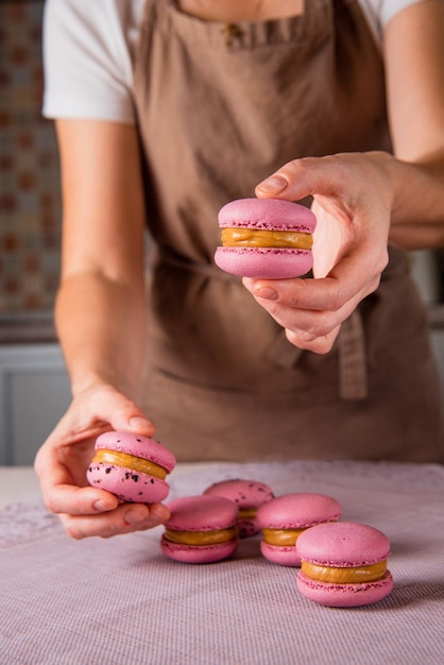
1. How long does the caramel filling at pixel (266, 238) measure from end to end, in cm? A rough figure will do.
4 cm
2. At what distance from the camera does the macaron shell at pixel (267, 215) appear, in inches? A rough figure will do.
24 in
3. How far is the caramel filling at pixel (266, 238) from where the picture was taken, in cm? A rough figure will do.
60 cm
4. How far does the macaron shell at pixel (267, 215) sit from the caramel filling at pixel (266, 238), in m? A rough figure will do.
0.01 m
